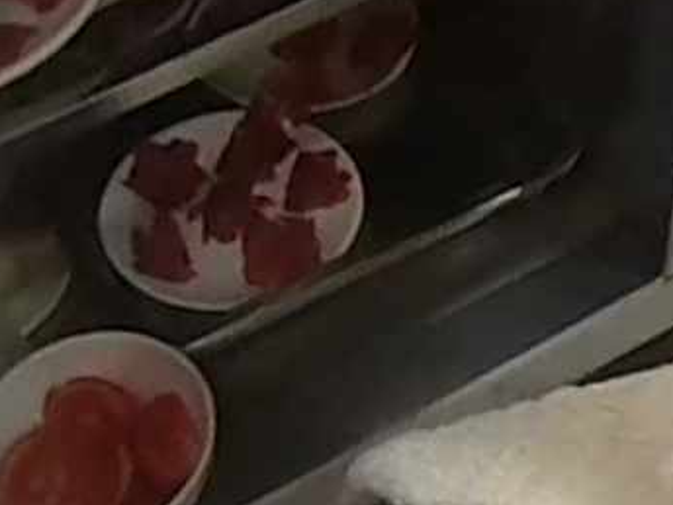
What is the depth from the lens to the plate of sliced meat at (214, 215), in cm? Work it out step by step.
Edges: (96, 210), (366, 210)
Real size across the view ≈ 18.5 cm
Size in the image = 366 - 96 = 270 px
Focal length ≈ 1190 px
Depth = focal length × real size / size in the image = 1190 × 18.5 / 270 = 81.5 cm
